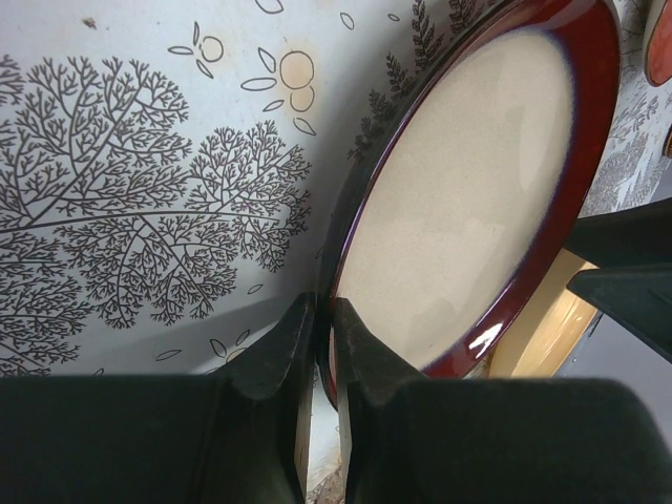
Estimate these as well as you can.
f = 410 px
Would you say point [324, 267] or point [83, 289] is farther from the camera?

That's point [324, 267].

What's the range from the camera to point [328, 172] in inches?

5.2 inches from the camera.

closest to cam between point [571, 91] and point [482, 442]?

Point [482, 442] is closest.

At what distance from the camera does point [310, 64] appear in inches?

About 4.3 inches from the camera.

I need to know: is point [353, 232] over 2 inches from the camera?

Yes

